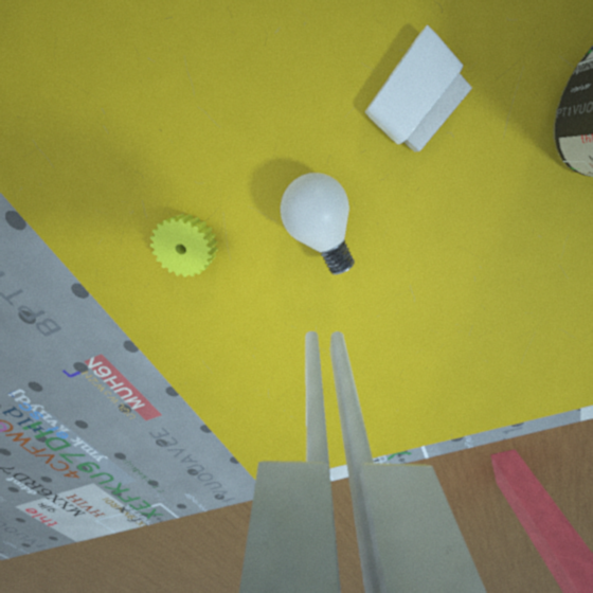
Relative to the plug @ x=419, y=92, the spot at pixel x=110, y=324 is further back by 0.080 m.
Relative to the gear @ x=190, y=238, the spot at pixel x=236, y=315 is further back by 0.043 m.
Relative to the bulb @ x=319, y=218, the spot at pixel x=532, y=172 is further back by 0.023 m.
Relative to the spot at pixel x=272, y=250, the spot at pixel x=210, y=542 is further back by 1.765 m.
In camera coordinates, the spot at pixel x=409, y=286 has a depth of 0.189 m.
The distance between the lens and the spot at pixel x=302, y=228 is 0.136 m.
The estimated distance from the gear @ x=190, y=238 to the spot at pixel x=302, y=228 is 0.072 m.
